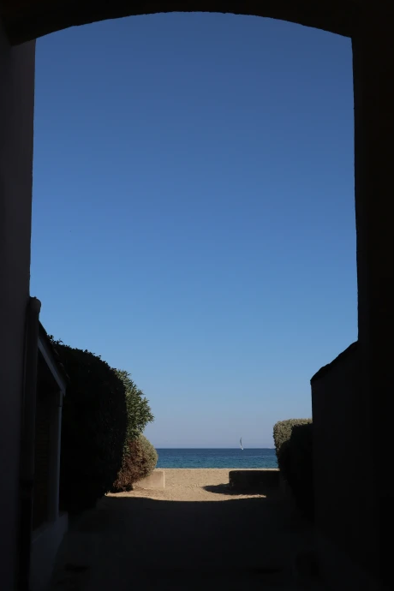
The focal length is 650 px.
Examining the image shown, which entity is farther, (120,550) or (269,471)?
(269,471)

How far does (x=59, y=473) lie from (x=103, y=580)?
1.87 meters

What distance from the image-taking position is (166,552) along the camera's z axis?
30.6ft

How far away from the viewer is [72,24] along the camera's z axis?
549 centimetres

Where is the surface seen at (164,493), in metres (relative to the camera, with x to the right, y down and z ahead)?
(-0.76, 4.69, 15.31)

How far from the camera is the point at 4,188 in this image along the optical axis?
5135 millimetres

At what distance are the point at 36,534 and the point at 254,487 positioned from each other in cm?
997

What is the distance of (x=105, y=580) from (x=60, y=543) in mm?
1192

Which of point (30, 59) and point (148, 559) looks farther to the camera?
point (148, 559)

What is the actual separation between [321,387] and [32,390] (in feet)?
11.6

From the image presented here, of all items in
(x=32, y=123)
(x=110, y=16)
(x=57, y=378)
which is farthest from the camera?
(x=57, y=378)

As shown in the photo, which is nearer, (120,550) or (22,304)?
(22,304)

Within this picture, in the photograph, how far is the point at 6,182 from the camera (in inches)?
205

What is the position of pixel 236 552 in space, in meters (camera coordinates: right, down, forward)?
(0.58, 3.72, 9.35)

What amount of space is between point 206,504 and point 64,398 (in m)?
4.67

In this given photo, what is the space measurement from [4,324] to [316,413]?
465cm

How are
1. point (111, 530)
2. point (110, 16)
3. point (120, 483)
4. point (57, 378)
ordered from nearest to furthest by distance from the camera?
point (110, 16), point (57, 378), point (111, 530), point (120, 483)

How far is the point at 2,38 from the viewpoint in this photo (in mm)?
5085

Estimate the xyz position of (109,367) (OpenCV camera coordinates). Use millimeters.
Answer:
(-1509, 1245, 11172)

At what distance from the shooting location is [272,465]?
2742 inches

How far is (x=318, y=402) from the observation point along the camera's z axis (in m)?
8.19

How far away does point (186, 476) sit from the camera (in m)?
21.7

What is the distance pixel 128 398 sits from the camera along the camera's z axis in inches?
629
